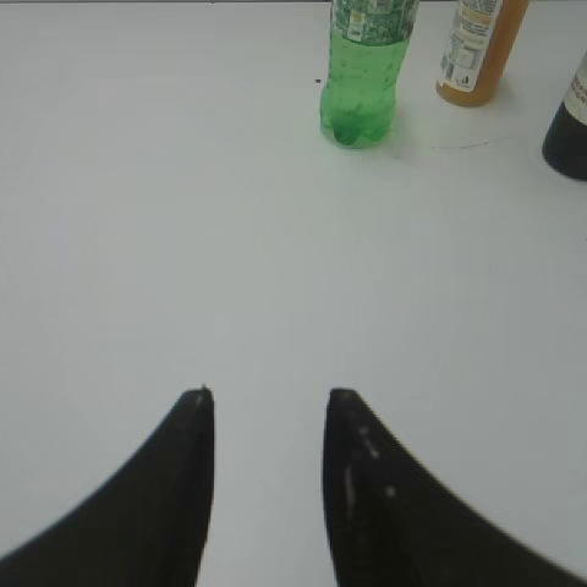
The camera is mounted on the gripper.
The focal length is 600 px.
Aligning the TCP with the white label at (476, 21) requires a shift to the right.
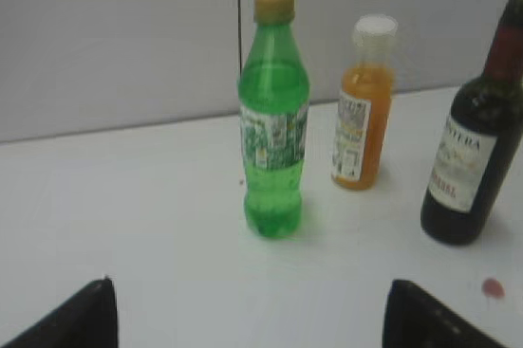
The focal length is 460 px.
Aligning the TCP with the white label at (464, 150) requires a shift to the right.
